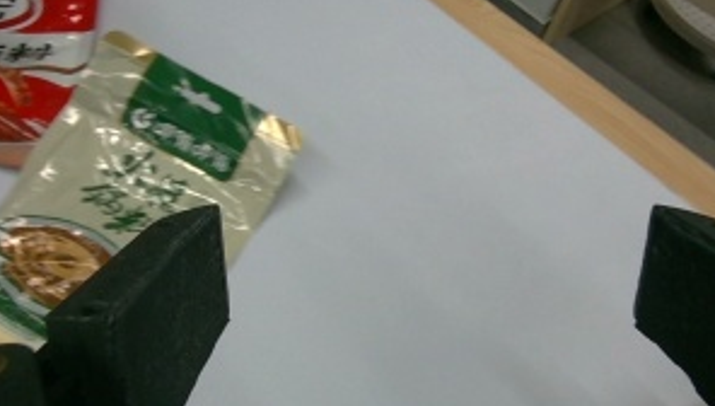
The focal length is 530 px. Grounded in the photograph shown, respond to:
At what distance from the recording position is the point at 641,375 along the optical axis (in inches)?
11.43

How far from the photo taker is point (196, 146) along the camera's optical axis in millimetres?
311

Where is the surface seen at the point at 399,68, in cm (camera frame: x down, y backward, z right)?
(-10.7, -41.4, 3.4)

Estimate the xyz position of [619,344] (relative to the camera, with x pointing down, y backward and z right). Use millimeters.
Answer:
(83, -300, 154)

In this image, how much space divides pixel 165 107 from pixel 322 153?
9.9cm

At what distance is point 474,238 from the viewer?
0.329m

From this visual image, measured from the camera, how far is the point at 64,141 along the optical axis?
297 millimetres

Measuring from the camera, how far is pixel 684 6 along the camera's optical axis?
64.13 inches

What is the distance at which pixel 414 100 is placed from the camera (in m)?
0.394

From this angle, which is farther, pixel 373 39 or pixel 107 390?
pixel 373 39

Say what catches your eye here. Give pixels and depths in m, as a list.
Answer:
- beige packet (105, 199): 0.287 m

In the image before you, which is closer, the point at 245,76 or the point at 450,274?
the point at 450,274

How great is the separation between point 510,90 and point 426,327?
226 millimetres

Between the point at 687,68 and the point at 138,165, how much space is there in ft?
5.927

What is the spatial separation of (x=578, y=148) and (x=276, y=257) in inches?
9.68

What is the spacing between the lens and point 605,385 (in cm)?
28.4

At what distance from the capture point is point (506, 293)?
308 mm

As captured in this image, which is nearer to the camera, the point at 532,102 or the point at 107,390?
the point at 107,390
